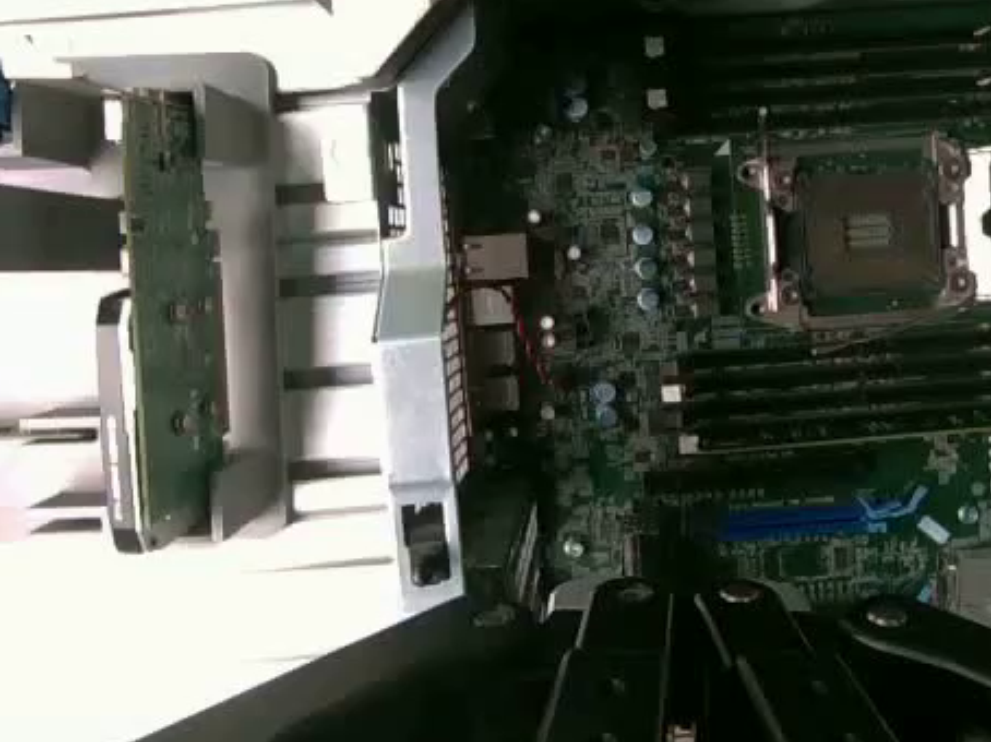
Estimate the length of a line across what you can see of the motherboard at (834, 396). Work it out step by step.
Real size: about 24.4 cm
Edges: (815, 15), (845, 603)
Size in pixels = sqrt((845 - 815)^2 + (603 - 15)^2) = 589 px
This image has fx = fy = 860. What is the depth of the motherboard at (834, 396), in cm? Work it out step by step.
Distance = focal length * real size / size in pixels = 860 * 24.4 / 589 = 35.6 cm
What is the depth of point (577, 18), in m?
0.340
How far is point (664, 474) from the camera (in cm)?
35.2
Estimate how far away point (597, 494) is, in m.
0.355
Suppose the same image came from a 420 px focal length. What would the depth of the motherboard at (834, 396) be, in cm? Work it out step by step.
Distance = focal length * real size / size in pixels = 420 * 24.4 / 589 = 17.4 cm
